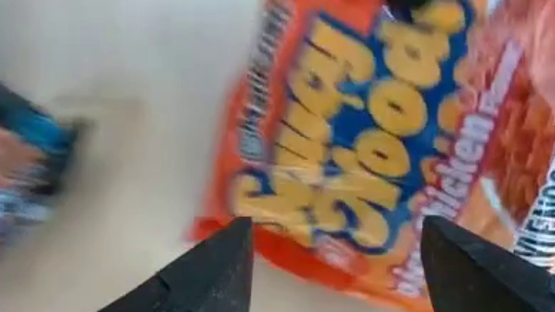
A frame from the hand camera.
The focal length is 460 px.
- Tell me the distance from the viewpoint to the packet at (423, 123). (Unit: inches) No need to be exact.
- 5 in.
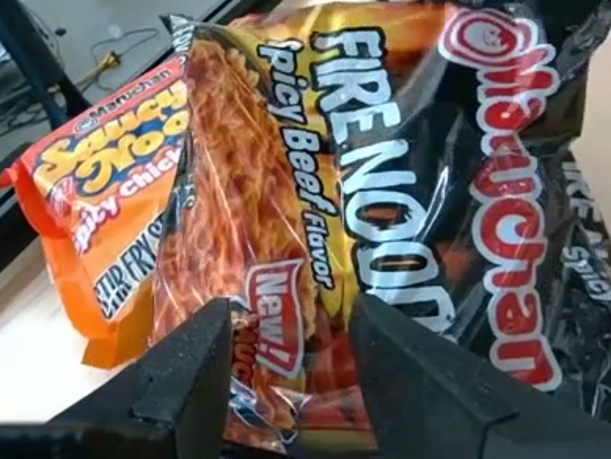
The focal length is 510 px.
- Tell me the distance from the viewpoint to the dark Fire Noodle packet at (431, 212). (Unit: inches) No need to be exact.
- 4 in.
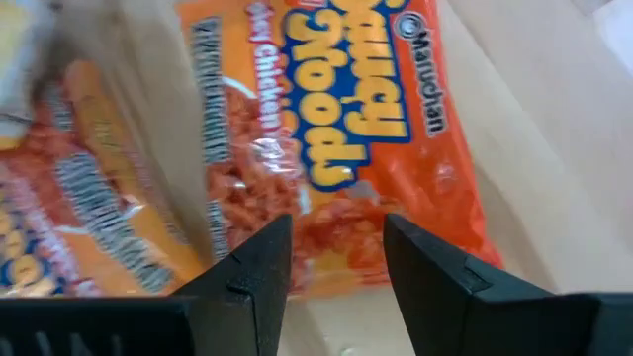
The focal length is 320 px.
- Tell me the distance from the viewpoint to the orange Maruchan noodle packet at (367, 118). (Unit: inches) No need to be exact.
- 5 in.
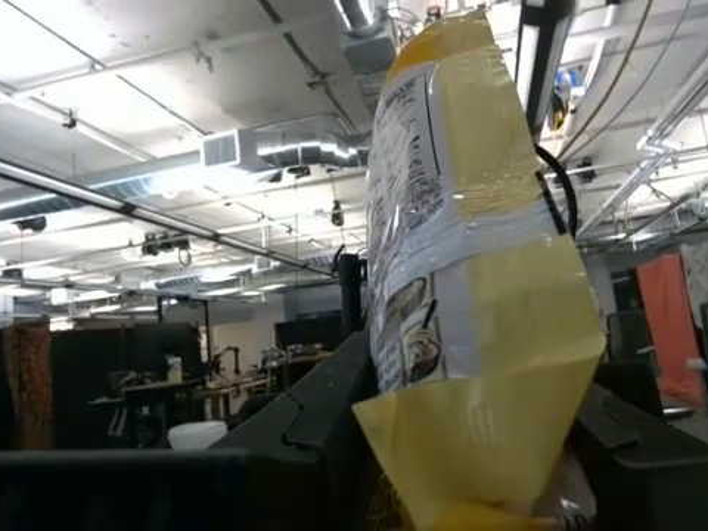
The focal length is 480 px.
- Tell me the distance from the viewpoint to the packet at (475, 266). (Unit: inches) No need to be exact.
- 3 in.
